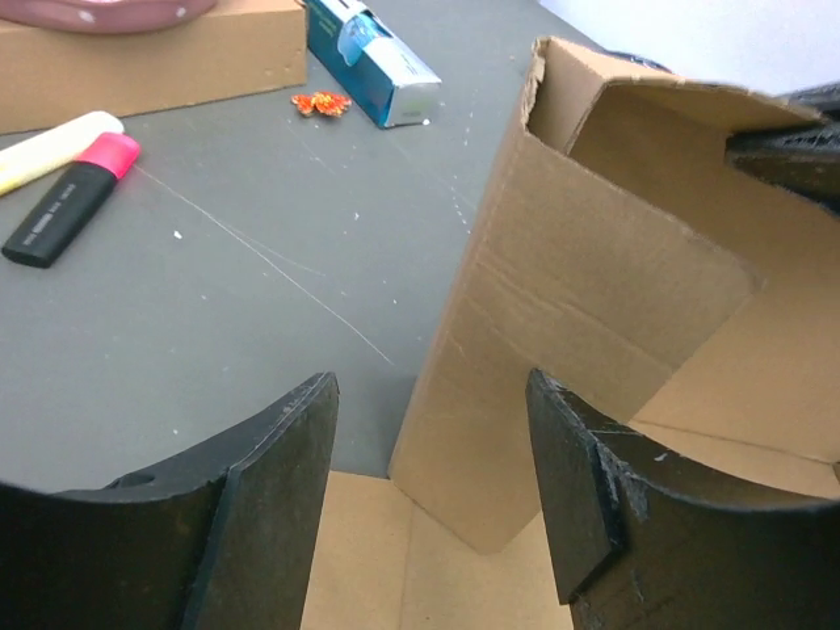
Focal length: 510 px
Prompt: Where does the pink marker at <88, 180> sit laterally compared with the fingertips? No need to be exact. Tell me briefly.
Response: 20 centimetres left.

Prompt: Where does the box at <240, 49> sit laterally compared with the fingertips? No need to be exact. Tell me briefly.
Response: 14 centimetres left.

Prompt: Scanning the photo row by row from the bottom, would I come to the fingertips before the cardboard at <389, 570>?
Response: No.

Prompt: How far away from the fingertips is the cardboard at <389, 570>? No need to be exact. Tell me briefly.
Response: roughly 12 centimetres

